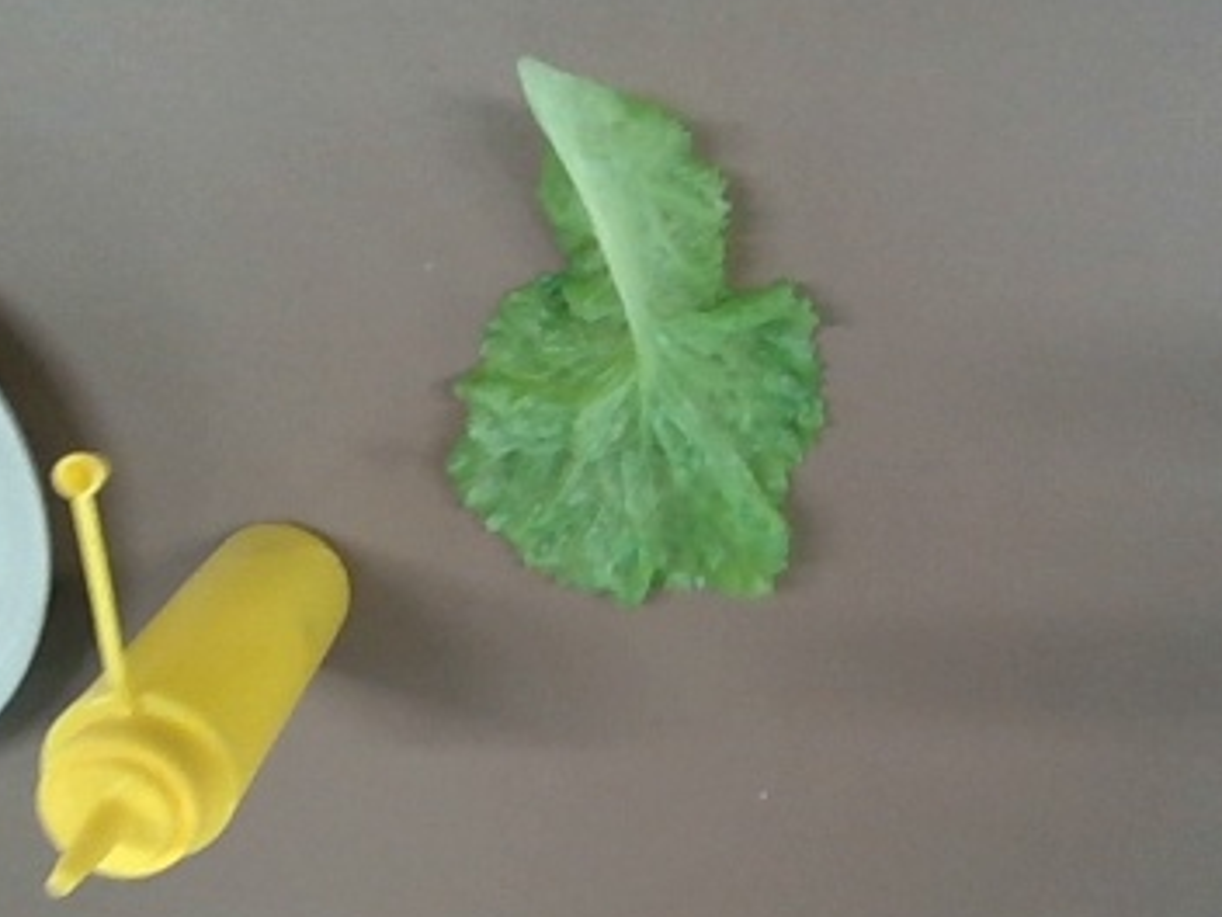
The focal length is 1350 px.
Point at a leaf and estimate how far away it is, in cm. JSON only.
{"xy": [640, 394], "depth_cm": 40.5}
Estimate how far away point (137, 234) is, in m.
0.417
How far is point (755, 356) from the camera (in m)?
0.410
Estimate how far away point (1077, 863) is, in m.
0.482
